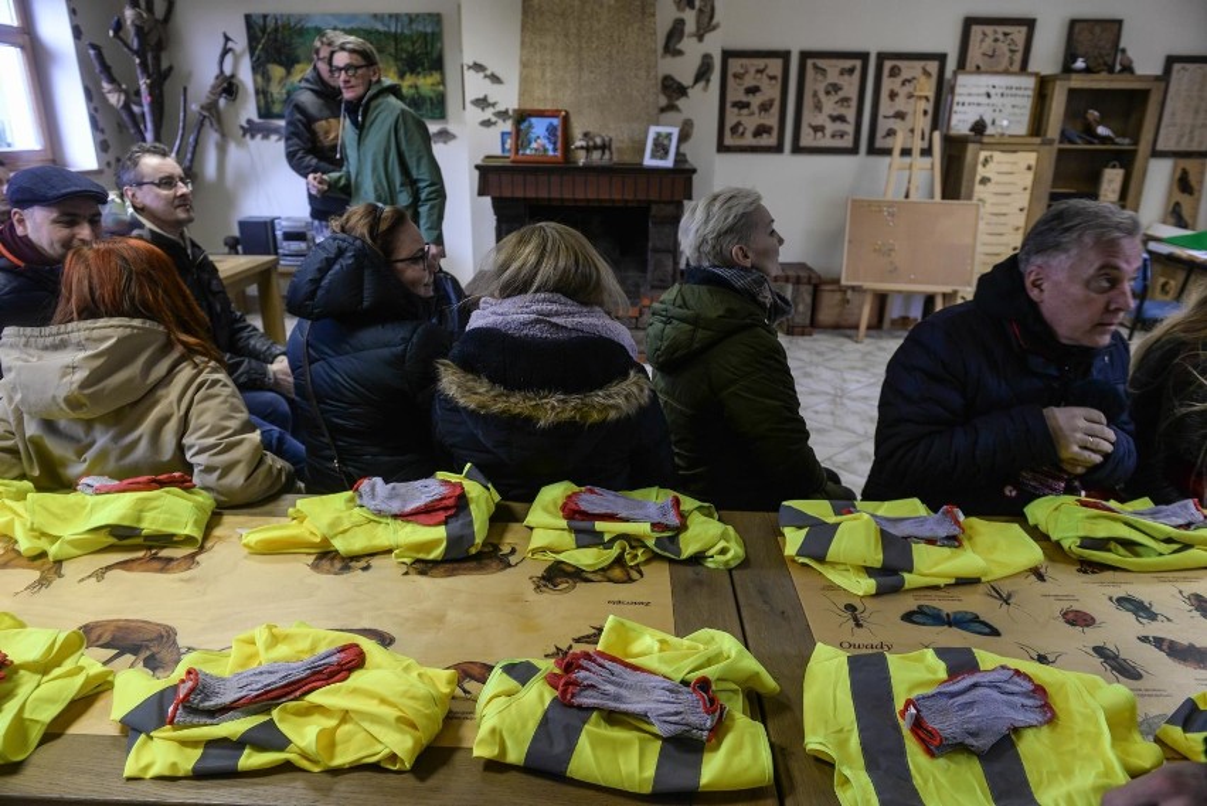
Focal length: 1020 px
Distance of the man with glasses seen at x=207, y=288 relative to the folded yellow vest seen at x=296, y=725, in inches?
Around 76.2 inches, point to point.
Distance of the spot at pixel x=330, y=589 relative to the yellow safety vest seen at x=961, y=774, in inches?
Around 41.2 inches, point to point.
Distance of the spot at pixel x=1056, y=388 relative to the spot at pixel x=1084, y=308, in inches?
Around 7.8 inches, point to point.
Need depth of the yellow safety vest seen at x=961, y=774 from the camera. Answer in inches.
It's about 55.9 inches away.
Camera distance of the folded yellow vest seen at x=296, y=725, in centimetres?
Roughly 146.7 centimetres from the viewpoint.
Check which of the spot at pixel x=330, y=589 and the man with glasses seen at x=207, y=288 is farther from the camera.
The man with glasses seen at x=207, y=288.
